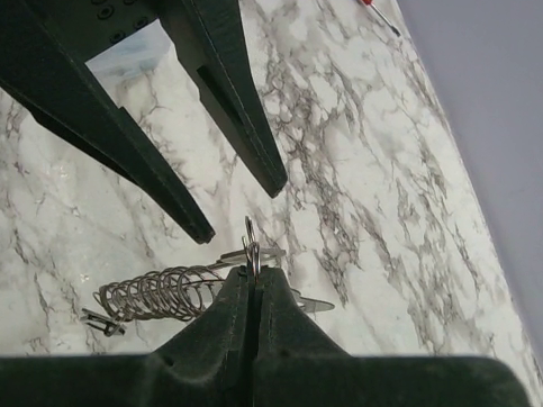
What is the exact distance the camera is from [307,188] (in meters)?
0.532

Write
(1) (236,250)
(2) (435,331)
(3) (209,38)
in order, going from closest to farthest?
1. (3) (209,38)
2. (1) (236,250)
3. (2) (435,331)

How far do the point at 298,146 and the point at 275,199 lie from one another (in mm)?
85

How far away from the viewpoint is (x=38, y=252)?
362mm

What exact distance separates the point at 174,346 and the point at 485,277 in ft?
2.161

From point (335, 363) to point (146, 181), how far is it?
107 millimetres

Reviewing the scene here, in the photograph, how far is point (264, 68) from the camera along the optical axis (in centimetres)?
57.0

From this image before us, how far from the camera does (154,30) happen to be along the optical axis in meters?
0.452

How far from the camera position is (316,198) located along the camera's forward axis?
0.533 m

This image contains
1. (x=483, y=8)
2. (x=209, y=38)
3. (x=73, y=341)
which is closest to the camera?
(x=209, y=38)

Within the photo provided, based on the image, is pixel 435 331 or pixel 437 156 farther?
pixel 437 156

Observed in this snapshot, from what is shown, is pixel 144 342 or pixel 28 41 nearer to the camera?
pixel 28 41

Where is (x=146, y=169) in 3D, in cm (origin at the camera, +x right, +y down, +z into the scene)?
(-3.6, -1.0, 12.7)

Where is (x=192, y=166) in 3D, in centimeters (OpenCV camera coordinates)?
(-8.2, -3.8, 46.4)

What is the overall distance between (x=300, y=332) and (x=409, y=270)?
0.515 metres

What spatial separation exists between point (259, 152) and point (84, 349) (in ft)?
0.948

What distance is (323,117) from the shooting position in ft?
1.939

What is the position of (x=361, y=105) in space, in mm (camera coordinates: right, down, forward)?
(130, -142, 640)

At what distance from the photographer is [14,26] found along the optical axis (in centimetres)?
9.9

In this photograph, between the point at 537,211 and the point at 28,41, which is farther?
the point at 537,211

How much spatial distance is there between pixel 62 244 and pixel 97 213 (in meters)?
0.041

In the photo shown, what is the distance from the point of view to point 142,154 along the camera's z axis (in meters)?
0.125

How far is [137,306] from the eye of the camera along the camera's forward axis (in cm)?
38.2
